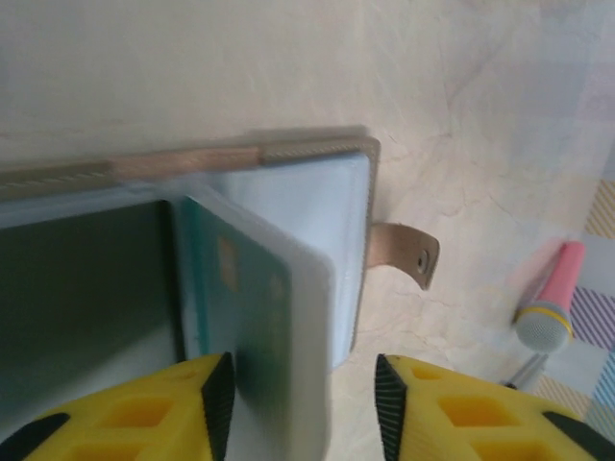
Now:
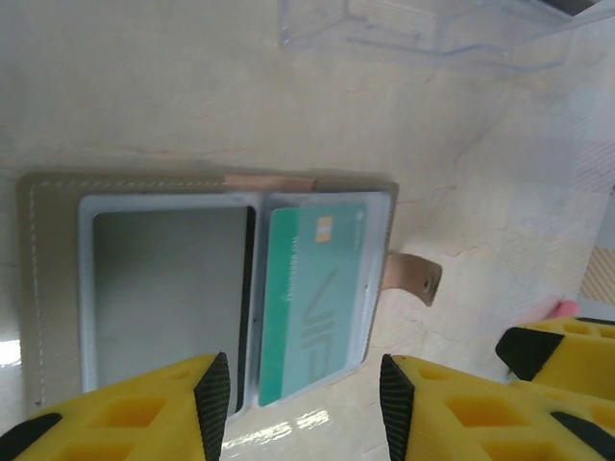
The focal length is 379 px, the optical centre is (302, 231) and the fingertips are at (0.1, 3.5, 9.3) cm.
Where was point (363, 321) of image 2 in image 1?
[346, 312]
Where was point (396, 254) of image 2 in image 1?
[382, 225]
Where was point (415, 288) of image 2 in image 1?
[407, 266]
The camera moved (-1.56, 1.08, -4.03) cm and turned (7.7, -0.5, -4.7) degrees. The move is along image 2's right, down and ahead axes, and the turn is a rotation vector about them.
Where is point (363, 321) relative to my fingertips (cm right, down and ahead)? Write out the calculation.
In image 1: (346, 312)
Lens distortion: small
With the camera's turn undone = (346, 312) rotated by (-7.7, 0.5, 4.7) degrees = (342, 371)
Disparity in y = 371 - 321 = 50 px
Pixels from centre = 371 - 231 = 140 px
Depth = (focal length * move down - pixels from centre * move ahead) / disparity = (379 * 1.08 - 140 * (-4.03)) / 50 = (409.32 - (-564.2)) / 50 = 973.52 / 50 = 19.5 cm
Right of the camera = (x - centre x) * depth / focal length = (363 - 302) * 19.5 / 379 = 3.1 cm
Down from the camera = (y - centre y) * depth / focal length = (321 - 231) * 19.5 / 379 = 4.6 cm
Offset = (right, down, depth) - fingertips = (3.1, 4.6, 19.5) - (0.1, 3.5, 9.3) = (3.0, 1.1, 10.2) cm
Between the fingers? no
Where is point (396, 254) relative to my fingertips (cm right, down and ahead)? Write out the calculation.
In image 1: (382, 225)
Lens distortion: small
With the camera's turn undone = (382, 225) rotated by (-7.7, 0.5, 4.7) degrees = (384, 283)
Disparity in y = 283 - 254 = 29 px
Pixels from centre = 283 - 231 = 52 px
Depth = (focal length * move down - pixels from centre * move ahead) / disparity = (379 * 1.08 - 52 * (-4.03)) / 29 = (409.32 - (-209.56)) / 29 = 618.88 / 29 = 21.3 cm
Right of the camera = (x - centre x) * depth / focal length = (396 - 302) * 21.3 / 379 = 5.3 cm
Down from the camera = (y - centre y) * depth / focal length = (254 - 231) * 21.3 / 379 = 1.3 cm
Offset = (right, down, depth) - fingertips = (5.3, 1.3, 21.3) - (0.1, 3.5, 9.3) = (5.2, -2.2, 12.0) cm
Between the fingers? no
